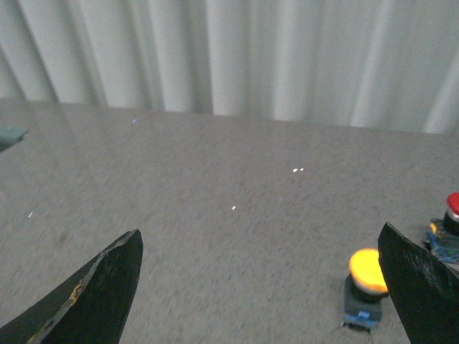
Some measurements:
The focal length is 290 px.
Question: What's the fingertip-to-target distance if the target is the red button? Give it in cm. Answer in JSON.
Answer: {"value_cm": 28}

